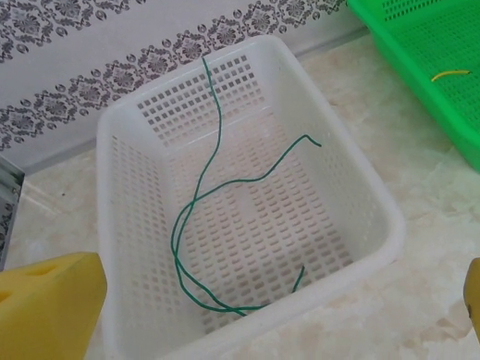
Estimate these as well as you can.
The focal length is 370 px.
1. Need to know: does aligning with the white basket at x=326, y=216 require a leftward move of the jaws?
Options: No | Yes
No
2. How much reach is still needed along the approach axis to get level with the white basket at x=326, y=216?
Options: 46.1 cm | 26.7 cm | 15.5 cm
26.7 cm
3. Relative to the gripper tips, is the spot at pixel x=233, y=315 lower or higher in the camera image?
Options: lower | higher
lower
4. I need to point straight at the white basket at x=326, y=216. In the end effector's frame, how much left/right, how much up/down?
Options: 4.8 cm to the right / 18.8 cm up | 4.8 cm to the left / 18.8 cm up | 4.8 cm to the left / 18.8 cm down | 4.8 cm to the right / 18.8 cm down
4.8 cm to the right / 18.8 cm down
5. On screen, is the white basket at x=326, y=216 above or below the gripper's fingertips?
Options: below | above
above
